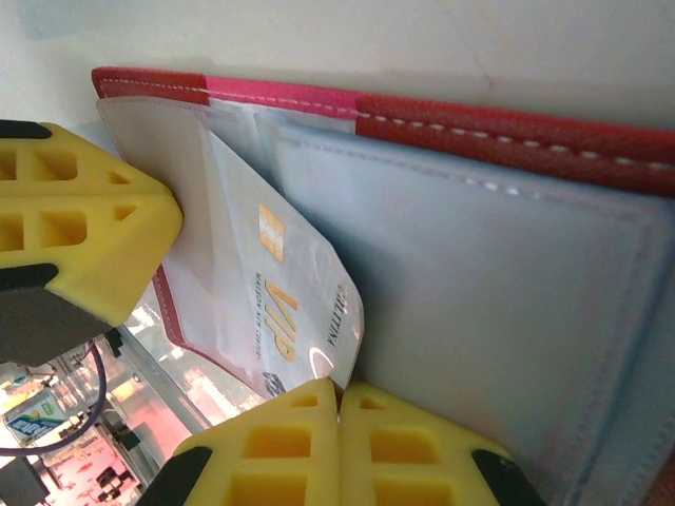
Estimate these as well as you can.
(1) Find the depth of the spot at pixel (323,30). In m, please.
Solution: 0.064
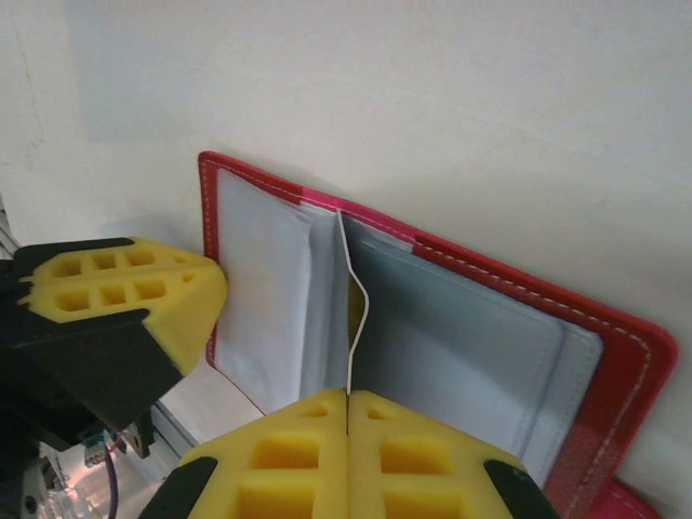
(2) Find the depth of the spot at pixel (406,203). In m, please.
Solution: 0.113
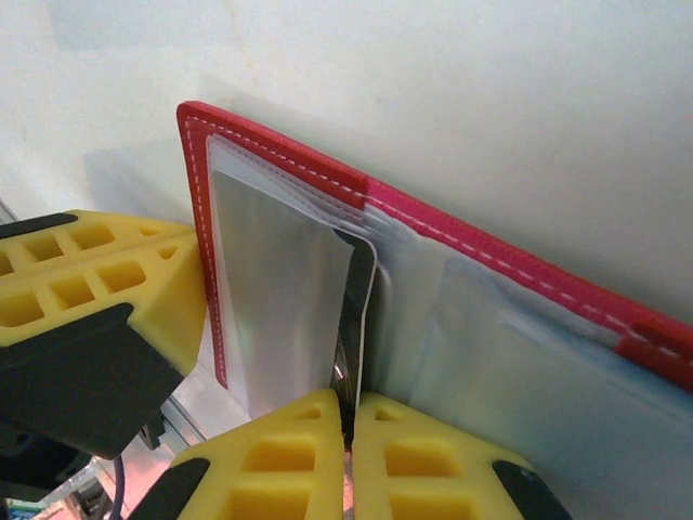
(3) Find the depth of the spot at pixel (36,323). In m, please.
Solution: 0.098
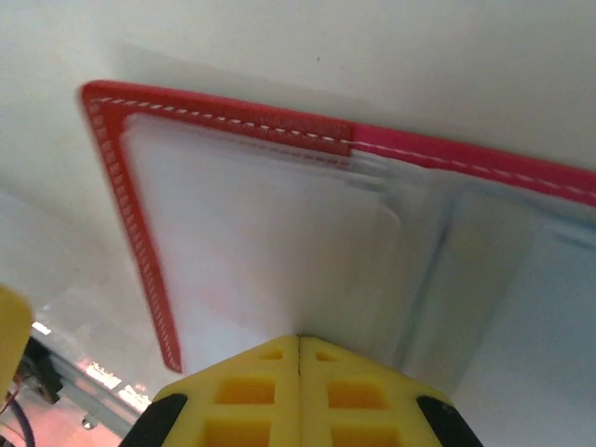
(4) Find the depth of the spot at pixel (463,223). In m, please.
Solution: 0.063
